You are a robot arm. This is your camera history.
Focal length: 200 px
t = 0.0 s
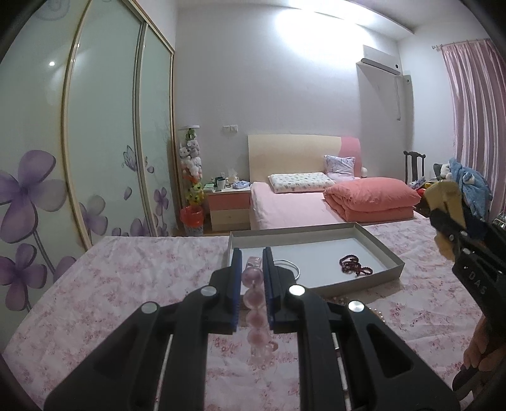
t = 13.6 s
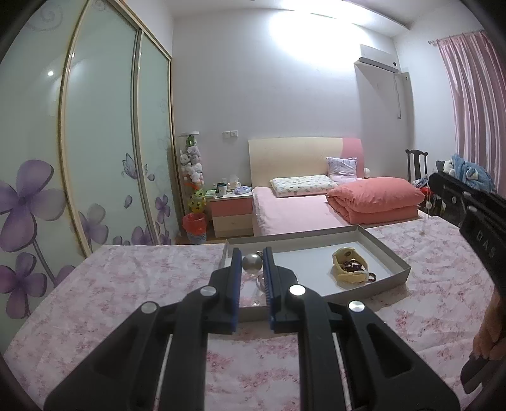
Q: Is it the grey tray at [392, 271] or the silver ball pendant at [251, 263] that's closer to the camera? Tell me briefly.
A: Looks like the silver ball pendant.
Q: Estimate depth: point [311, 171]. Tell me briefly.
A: Maybe 2.21 m.
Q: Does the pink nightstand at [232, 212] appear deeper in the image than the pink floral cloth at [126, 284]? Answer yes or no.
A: yes
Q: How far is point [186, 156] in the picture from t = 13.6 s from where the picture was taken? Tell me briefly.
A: Looks like 1.97 m.
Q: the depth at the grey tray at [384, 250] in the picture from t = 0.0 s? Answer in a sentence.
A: I'd say 0.33 m.
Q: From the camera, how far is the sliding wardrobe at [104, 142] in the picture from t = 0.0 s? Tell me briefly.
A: 0.88 m, roughly.
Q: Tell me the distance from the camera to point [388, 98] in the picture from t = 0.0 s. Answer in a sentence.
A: It's about 2.05 m away.
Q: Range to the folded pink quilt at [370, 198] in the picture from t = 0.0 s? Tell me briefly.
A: Somewhere near 1.14 m.
